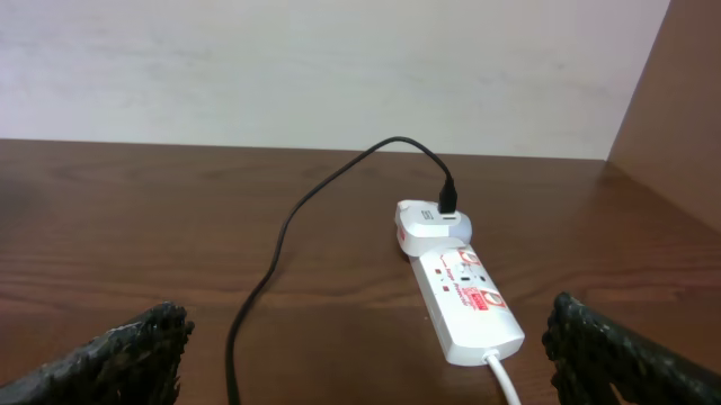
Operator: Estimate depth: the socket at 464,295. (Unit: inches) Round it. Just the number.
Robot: 12
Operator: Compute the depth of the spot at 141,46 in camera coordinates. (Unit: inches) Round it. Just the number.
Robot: 20
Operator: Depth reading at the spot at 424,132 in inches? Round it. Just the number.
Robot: 25
